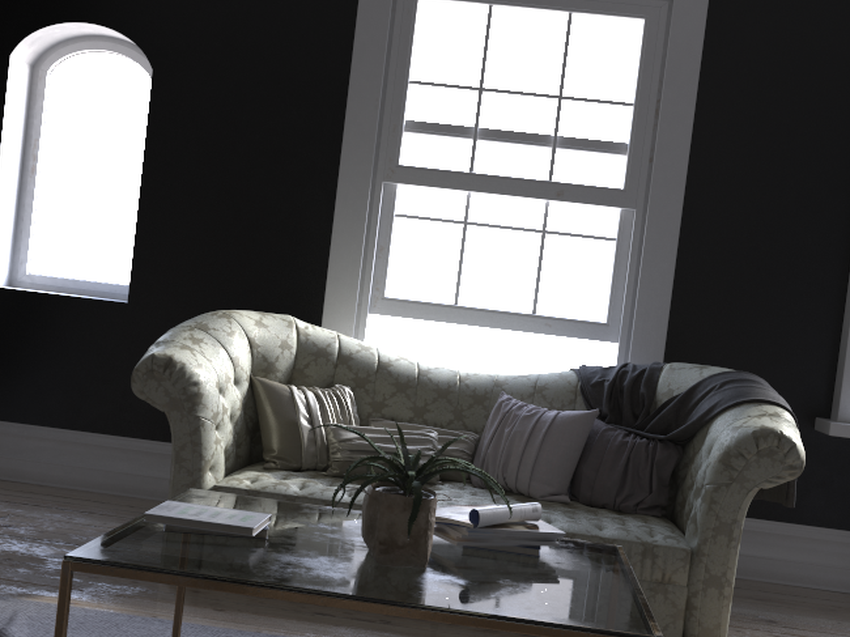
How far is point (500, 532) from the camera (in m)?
3.516
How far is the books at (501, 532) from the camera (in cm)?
351.4
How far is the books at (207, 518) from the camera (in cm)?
323.9
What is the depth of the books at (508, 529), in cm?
351.1
